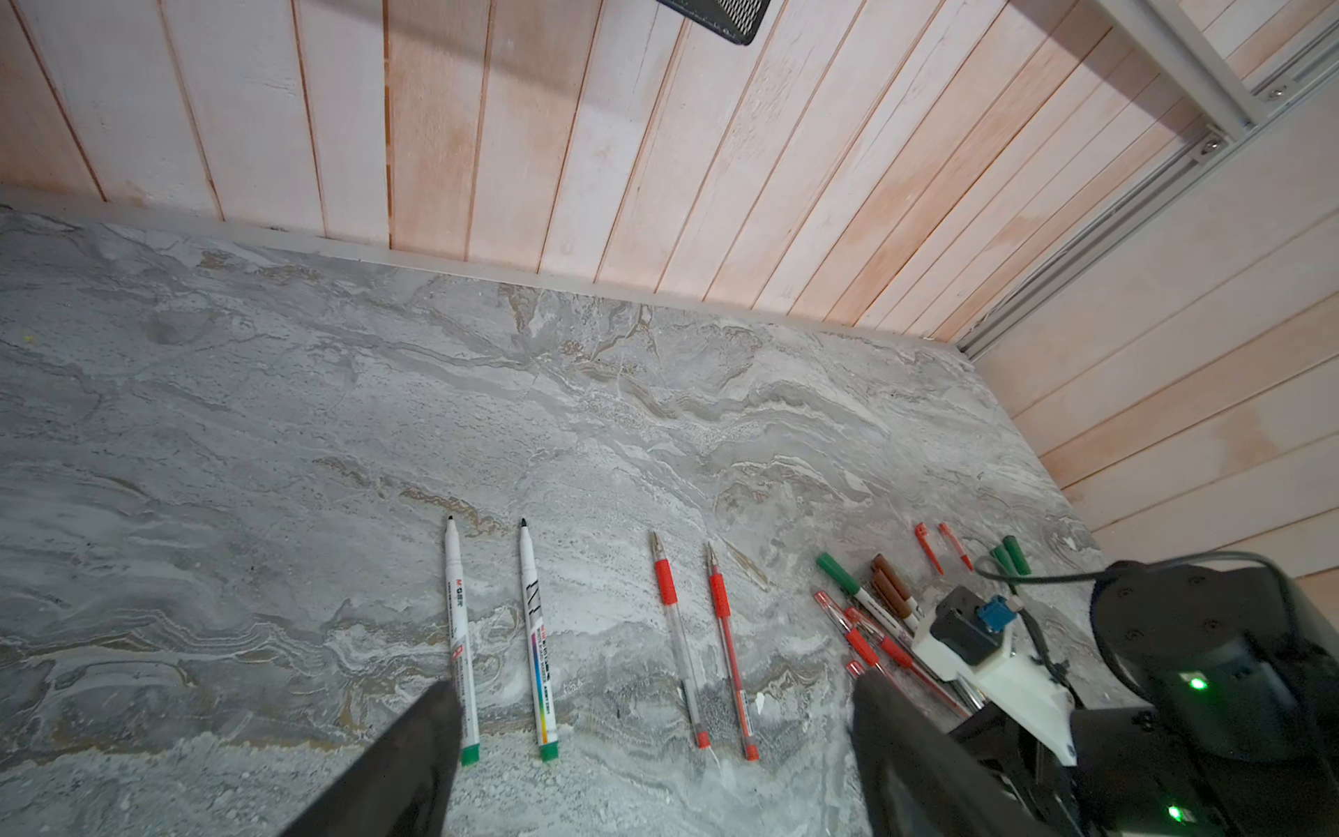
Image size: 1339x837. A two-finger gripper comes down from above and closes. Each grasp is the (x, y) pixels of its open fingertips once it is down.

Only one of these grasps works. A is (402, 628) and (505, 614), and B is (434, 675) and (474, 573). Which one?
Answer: A

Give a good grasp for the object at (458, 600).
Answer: [[425, 601], [481, 589]]

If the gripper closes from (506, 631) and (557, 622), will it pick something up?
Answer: Yes

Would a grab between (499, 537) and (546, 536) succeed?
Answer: No

